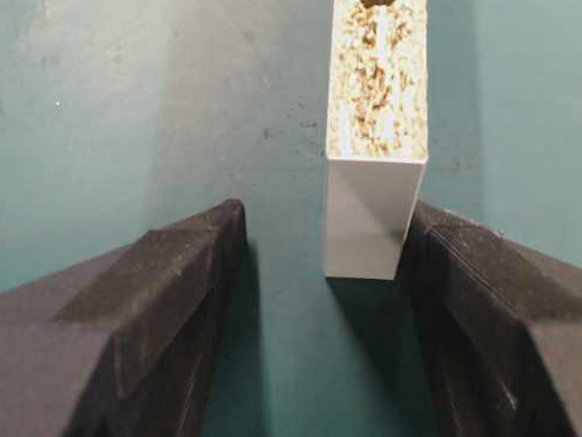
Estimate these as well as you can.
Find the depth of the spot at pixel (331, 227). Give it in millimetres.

Depth: 131 millimetres.

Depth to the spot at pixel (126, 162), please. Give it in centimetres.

It's roughly 17.1 centimetres from the lens.

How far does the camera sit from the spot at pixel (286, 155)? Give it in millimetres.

That's 171 millimetres.

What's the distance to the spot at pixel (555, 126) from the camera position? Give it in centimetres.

Roughly 17.3 centimetres.

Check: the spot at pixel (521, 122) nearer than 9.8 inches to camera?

Yes.

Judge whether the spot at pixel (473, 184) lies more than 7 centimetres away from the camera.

Yes.

